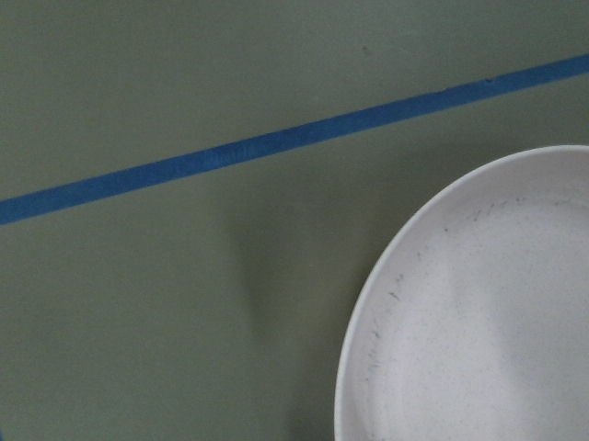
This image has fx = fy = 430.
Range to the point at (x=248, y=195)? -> approximately 19.4 cm
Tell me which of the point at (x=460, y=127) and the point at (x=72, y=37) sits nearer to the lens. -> the point at (x=72, y=37)
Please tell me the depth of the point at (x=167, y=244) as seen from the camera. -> approximately 18.8 cm
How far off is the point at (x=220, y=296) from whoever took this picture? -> approximately 19.0 cm
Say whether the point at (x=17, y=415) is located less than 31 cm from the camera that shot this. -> yes
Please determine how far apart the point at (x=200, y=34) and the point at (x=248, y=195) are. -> approximately 7.6 cm
